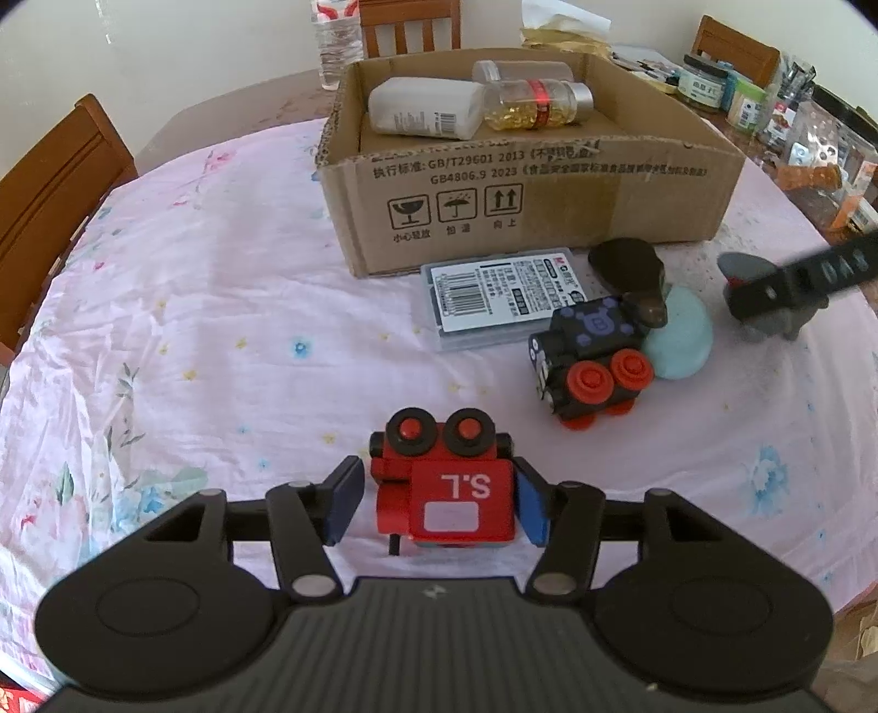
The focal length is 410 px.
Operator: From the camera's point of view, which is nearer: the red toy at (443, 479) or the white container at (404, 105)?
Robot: It's the red toy.
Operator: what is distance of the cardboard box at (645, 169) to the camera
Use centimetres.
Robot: It's about 18.0 centimetres away.
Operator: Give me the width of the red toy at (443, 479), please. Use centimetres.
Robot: It measures about 4.7 centimetres.
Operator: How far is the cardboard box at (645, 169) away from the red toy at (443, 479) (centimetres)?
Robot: About 18.8 centimetres, straight-line.
